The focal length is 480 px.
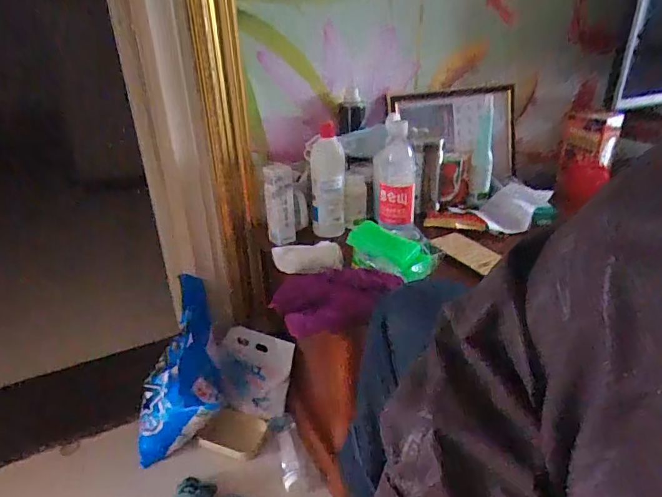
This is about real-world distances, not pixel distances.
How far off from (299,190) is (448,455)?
573 millimetres

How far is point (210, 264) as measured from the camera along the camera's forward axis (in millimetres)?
1041

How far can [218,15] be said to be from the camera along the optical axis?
0.786 m

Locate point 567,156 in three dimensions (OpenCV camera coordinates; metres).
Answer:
(0.539, -0.210, 1.091)

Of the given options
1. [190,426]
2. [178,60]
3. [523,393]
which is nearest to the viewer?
[523,393]

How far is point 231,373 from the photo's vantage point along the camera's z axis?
0.944 meters

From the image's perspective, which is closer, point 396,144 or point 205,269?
point 396,144

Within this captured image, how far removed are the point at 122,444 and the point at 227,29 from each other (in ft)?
2.660

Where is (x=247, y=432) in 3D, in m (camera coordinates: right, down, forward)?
(-0.166, 0.363, 0.945)

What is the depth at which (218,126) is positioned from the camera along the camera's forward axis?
849mm

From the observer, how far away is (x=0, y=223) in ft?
3.558

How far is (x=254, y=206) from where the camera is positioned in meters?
0.969

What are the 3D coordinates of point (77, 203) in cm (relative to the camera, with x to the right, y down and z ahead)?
(-55.9, -9.8, 105.5)

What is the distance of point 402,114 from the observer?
91.5cm

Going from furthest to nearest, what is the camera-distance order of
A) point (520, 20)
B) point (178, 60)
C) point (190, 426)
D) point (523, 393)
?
1. point (520, 20)
2. point (190, 426)
3. point (178, 60)
4. point (523, 393)

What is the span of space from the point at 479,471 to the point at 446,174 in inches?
26.58

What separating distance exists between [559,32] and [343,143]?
66.5 cm

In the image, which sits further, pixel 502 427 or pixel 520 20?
pixel 520 20

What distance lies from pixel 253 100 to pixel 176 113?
0.505 feet

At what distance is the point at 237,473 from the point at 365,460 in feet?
1.217

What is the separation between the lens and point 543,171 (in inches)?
50.28

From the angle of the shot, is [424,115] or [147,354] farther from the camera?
[147,354]

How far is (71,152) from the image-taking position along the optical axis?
3.409 ft
